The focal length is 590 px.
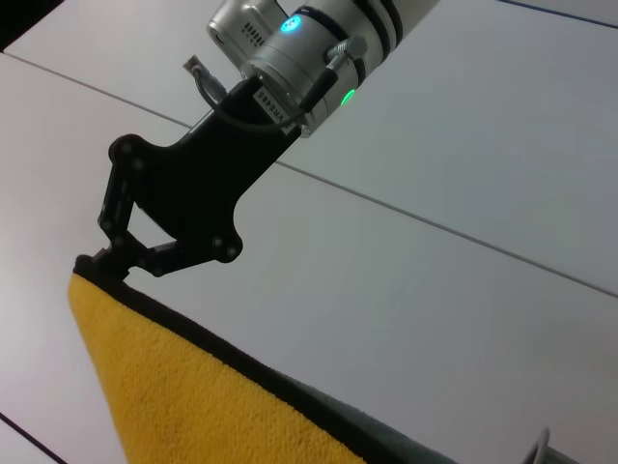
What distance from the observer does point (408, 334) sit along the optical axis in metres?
0.522

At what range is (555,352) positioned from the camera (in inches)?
19.67

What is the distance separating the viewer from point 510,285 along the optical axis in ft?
1.759

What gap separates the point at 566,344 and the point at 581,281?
65 millimetres

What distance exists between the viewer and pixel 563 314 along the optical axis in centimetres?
51.6

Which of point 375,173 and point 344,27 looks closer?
point 344,27

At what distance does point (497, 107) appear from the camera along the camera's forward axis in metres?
0.648

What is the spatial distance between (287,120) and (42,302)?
0.388 meters

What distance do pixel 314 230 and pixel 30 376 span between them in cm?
29.6

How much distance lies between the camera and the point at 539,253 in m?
0.549

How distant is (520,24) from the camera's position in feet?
2.328

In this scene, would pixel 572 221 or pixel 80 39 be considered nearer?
pixel 572 221

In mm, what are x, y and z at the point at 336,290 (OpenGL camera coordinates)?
(32, -53, -554)

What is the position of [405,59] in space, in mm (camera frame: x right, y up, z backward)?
(122, 208, -703)

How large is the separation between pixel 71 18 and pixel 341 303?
1.875 ft

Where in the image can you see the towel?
[184,388]

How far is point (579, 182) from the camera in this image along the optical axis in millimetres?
585

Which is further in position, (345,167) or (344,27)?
(345,167)
